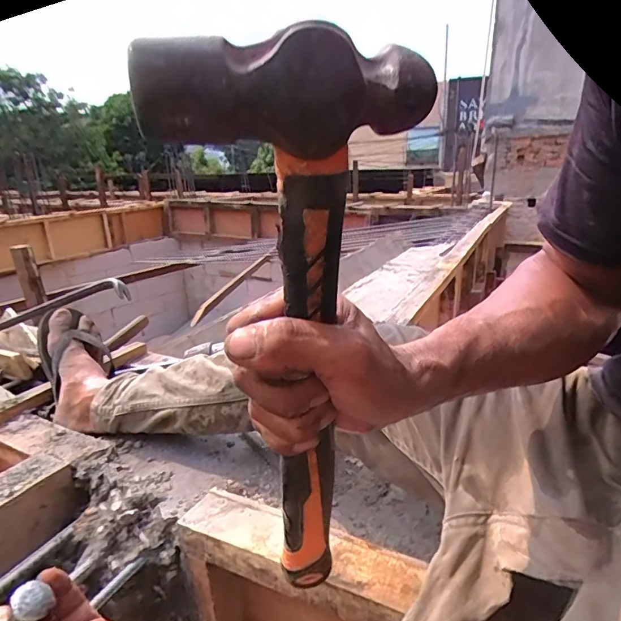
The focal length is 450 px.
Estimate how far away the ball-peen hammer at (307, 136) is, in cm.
25.6
